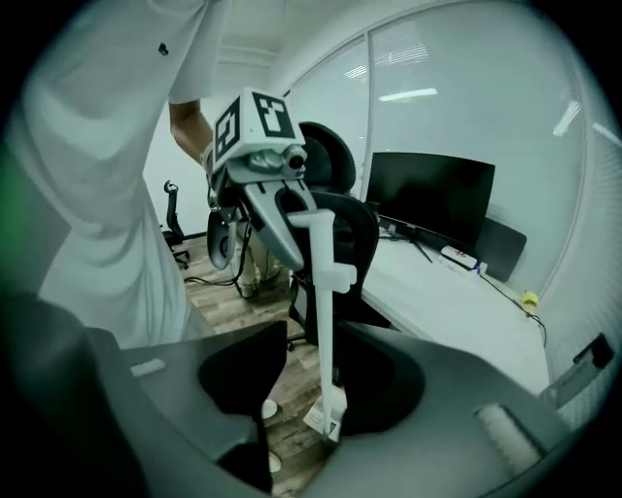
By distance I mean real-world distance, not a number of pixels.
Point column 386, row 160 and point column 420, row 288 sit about 26.0in from each other.
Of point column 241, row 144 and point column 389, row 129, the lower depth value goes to point column 241, row 144.
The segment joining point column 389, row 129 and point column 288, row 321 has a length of 61.7in.
